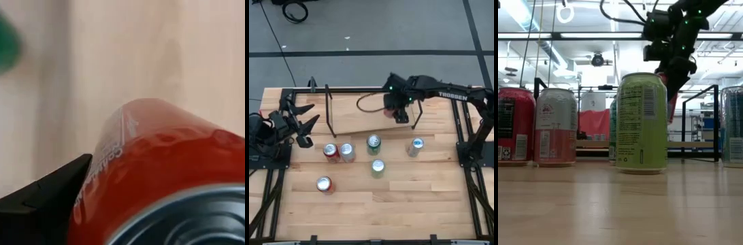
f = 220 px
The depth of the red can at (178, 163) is 5 cm.
